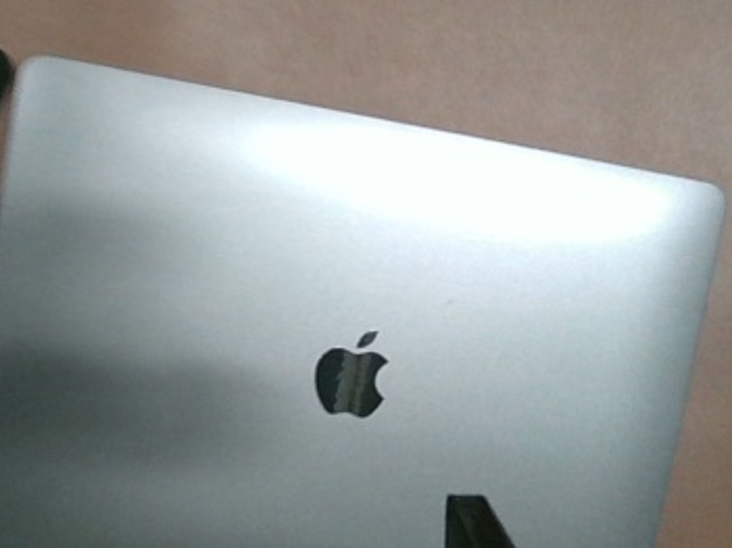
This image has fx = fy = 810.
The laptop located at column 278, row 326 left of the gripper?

no

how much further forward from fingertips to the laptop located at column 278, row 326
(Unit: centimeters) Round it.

17 cm forward.

